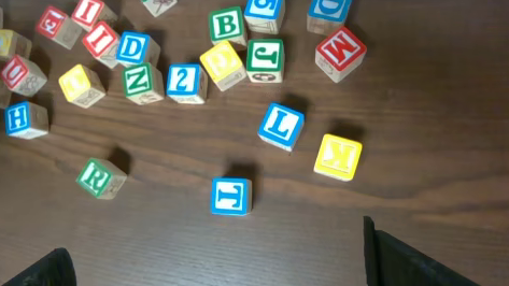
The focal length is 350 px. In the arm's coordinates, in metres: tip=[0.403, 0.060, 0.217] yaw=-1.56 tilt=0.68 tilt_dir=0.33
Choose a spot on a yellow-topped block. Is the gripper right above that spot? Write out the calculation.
Yellow-topped block: pixel (339, 149)
Spot straight below the gripper: (273, 235)
Offset right in the picture ≈ 0.057 m
Offset up in the picture ≈ 0.067 m
Picture right, in the arm's axes = (cos(yaw), sin(yaw)) = (cos(-1.56), sin(-1.56)) = (0.011, -1.000)
Picture up, in the arm's axes = (-sin(yaw), cos(yaw)) = (1.000, 0.011)
Move = offset right · picture right + offset up · picture up = 0.057 · (0.011, -1.000) + 0.067 · (1.000, 0.011) = (0.068, -0.056) m
Goal = tip + move = (0.403, 0.060) + (0.068, -0.056) = (0.471, 0.004) m
Length of the move = √(0.068² + (-0.056)²) = 0.088 m
Lined up (within 0.02 m)? 0.088 ≥ 0.02, so no
